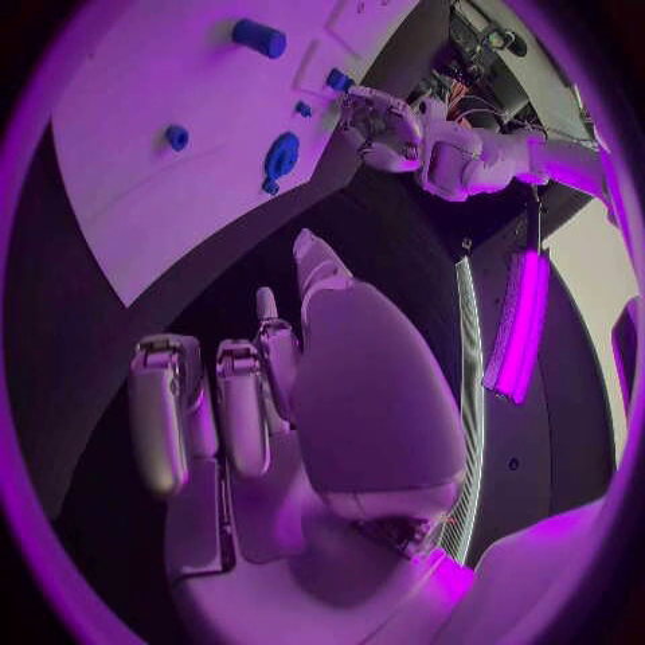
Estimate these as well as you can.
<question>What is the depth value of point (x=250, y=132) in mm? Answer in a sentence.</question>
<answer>I'd say 144 mm.</answer>
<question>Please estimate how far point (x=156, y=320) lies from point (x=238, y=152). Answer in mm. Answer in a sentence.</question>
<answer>That's roughly 224 mm.</answer>
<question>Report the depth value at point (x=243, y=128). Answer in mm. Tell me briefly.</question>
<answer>132 mm.</answer>
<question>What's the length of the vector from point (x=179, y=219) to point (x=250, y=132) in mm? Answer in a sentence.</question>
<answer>My estimate is 105 mm.</answer>
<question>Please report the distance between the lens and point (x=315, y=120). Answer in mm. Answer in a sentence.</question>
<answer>That's 214 mm.</answer>
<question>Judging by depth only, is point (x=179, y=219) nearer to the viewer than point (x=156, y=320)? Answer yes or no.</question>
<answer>Yes.</answer>
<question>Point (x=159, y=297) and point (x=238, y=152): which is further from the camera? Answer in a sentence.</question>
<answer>Point (x=159, y=297) is farther.</answer>
